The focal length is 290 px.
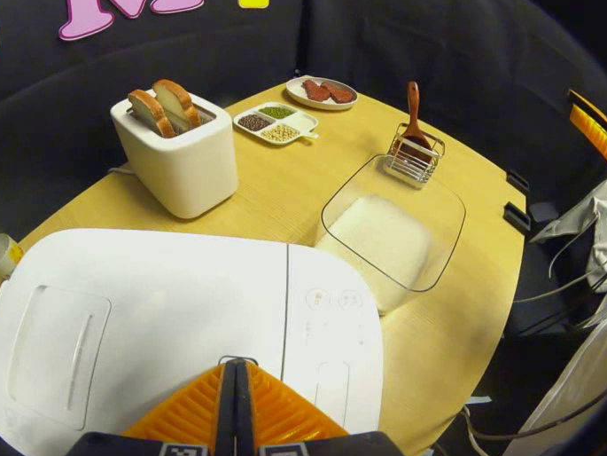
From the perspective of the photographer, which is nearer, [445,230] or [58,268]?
[58,268]

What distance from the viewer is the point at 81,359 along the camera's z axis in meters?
0.109

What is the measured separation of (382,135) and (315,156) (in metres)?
0.221

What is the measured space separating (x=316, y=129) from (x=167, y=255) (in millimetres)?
540

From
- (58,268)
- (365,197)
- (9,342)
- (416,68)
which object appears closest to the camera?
(9,342)

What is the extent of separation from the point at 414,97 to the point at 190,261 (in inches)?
20.58

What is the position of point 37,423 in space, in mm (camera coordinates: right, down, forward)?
(-145, 133, 69)

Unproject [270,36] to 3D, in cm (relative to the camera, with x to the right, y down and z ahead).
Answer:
(-4.8, -63.2, 65.2)

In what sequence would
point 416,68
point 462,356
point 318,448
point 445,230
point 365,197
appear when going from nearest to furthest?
point 318,448, point 462,356, point 445,230, point 365,197, point 416,68

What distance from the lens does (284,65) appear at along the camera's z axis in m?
0.790

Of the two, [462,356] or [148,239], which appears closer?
[148,239]

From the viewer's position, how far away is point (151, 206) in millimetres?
427

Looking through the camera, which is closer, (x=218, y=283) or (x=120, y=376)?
(x=120, y=376)

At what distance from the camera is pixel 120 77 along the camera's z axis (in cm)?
40.7

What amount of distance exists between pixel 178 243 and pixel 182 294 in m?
0.046

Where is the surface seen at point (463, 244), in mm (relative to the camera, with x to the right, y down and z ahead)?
(311, 28, 481)

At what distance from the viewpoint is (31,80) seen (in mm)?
248

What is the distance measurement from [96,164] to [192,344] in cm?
56.7

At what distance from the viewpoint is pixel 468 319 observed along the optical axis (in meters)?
0.386

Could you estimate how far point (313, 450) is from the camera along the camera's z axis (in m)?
0.060

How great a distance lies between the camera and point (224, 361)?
0.137 meters

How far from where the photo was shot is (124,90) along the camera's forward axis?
0.435 m

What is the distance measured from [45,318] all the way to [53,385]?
52 mm
